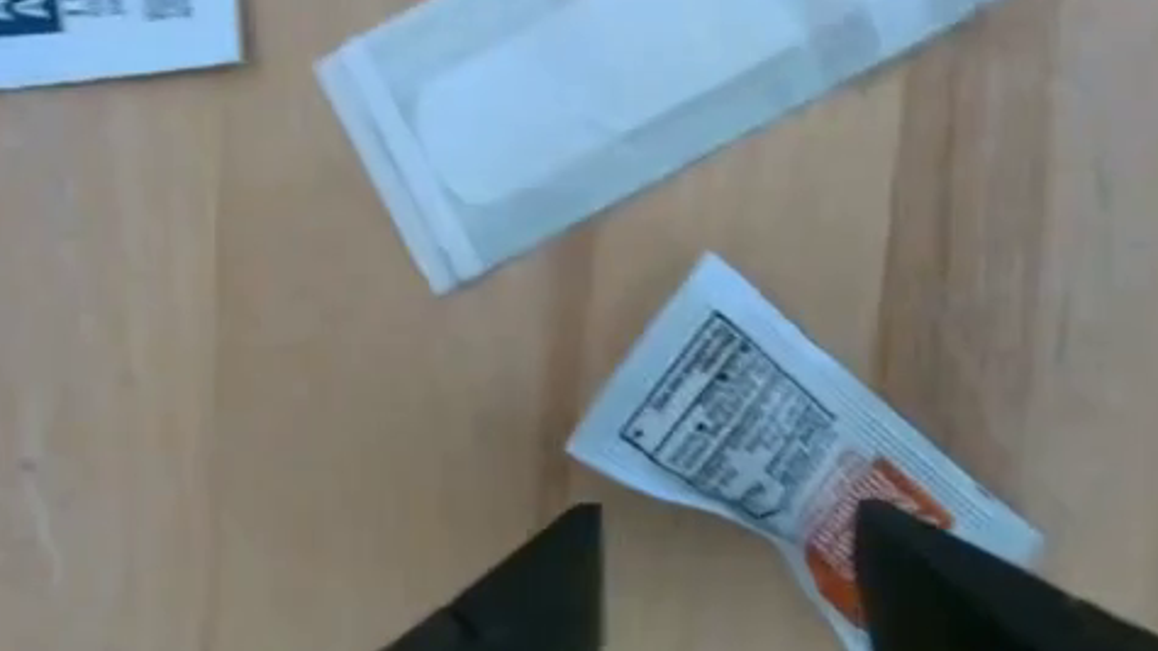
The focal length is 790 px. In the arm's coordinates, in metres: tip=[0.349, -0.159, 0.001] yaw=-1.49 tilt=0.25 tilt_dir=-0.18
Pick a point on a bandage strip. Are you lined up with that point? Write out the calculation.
Bandage strip: pixel (644, 67)
Spot straight below the gripper: (720, 524)
Error right in the image ≈ -0.010 m
Error up in the image ≈ 0.062 m
Image right, in the arm's axes = (cos(yaw), sin(yaw)) = (cos(-1.49), sin(-1.49)) = (0.081, -0.997)
Image up, in the arm's axes = (-sin(yaw), cos(yaw)) = (0.997, 0.081)
Move = error right × image right + error up × image up = -0.010 × (0.081, -0.997) + 0.062 × (0.997, 0.081) = (0.061, 0.015) m
New position = tip + move = (0.349, -0.159) + (0.061, 0.015) = (0.410, -0.144) m
Distance to move = √(0.061² + 0.015²) = 0.063 m
Lined up (within 0.02 m)? 0.063 ≥ 0.02, so no
